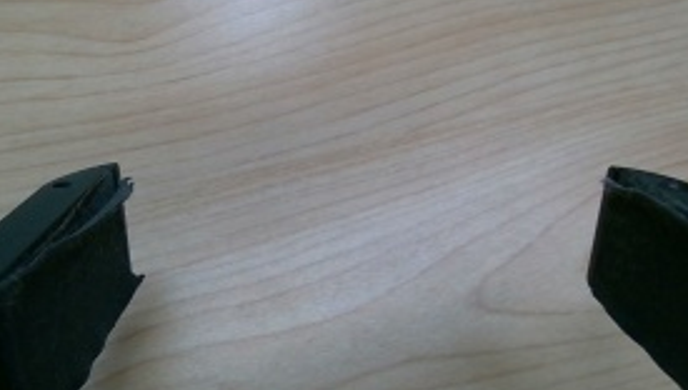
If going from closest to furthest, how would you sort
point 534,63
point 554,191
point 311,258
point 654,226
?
1. point 654,226
2. point 311,258
3. point 554,191
4. point 534,63

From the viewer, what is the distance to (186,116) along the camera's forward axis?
12.8 cm

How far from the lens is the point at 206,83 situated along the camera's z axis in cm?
13.5

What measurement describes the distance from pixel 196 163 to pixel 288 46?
4.5 cm

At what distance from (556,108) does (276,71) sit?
76 millimetres

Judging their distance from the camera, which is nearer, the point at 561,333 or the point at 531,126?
the point at 561,333

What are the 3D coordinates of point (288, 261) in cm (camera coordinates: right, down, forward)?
(-1.2, 1.4, 11.4)

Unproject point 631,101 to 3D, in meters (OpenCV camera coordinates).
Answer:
(0.080, -0.026, 0.157)

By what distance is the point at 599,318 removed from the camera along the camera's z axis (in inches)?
4.71

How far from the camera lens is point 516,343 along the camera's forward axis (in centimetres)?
11.3

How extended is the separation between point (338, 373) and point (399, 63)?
0.279 feet

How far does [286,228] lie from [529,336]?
5.5 centimetres

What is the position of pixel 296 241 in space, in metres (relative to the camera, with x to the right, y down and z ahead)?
(-0.010, 0.010, 0.116)

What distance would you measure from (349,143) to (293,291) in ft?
0.13

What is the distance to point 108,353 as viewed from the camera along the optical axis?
0.10 m

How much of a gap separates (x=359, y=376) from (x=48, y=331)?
0.190 feet

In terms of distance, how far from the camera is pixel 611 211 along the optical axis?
91mm

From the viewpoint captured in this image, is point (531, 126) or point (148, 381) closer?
point (148, 381)

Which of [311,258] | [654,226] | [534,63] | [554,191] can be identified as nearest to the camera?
[654,226]

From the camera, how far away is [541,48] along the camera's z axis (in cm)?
16.2

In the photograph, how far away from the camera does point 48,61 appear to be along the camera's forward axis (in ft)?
0.43

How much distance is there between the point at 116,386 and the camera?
9.6 centimetres

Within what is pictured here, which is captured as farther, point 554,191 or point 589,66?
point 589,66
